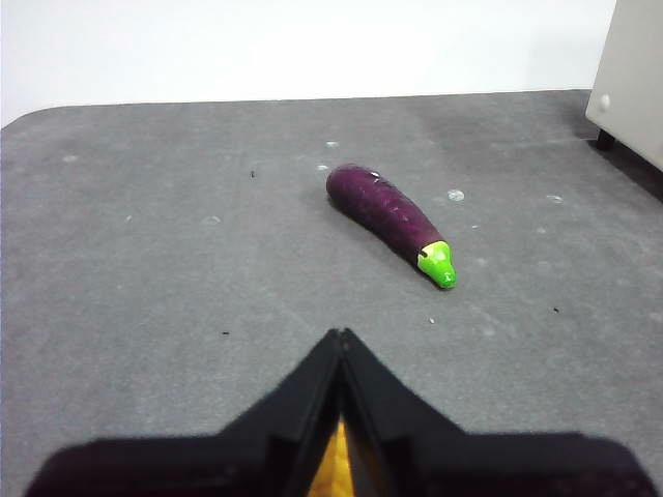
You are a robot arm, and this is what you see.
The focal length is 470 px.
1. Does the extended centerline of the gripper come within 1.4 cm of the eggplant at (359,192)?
No.
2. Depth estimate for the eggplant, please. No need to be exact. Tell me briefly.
39 cm, roughly.
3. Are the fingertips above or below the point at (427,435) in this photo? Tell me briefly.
The fingertips appear above the point at (427,435) in the photo.
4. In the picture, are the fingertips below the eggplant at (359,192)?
Yes.
